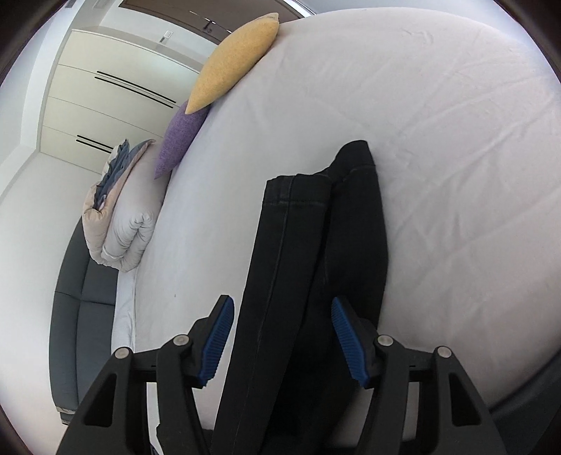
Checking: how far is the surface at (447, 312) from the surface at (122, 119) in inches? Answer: 112.9
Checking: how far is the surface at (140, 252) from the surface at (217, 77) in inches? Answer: 38.4
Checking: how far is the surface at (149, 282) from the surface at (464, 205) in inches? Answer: 37.0
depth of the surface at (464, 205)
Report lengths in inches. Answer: 3.9
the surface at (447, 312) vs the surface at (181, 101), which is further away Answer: surface at (181, 101)
